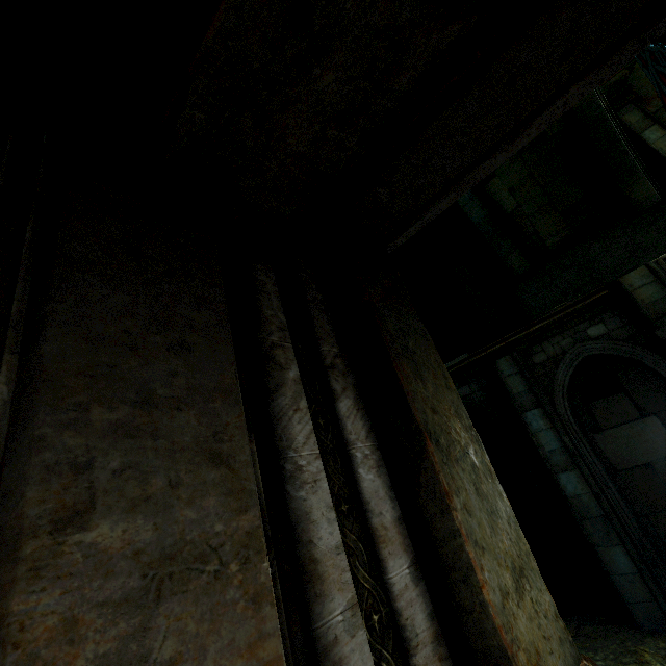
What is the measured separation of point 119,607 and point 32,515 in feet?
0.72

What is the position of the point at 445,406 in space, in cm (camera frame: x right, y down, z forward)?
(60, 39, 176)

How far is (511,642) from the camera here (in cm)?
116

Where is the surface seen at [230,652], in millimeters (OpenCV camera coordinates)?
(-205, 641, 667)

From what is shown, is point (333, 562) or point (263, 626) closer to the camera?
point (263, 626)

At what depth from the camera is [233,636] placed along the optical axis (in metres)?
0.68

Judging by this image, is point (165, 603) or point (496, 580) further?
point (496, 580)

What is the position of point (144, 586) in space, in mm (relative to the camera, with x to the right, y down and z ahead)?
(-356, 477, 627)

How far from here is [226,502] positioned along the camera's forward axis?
2.66 feet

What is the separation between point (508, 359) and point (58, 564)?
8.21 meters

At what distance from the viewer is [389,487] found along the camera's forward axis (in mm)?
1470

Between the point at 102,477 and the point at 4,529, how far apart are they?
148 millimetres

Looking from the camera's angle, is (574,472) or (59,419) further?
(574,472)

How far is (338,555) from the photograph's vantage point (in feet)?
3.65

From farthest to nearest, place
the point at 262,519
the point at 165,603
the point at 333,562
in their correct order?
the point at 333,562 > the point at 262,519 > the point at 165,603

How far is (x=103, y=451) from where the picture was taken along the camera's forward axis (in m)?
0.69

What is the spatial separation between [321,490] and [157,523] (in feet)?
2.04

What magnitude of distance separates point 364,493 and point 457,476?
432 millimetres

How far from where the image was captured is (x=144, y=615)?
1.99 ft

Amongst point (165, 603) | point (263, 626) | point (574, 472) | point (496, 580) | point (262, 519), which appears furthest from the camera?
point (574, 472)

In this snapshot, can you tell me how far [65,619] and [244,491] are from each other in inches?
15.0

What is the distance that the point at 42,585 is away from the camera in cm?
54

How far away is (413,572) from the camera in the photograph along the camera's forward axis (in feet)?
4.29
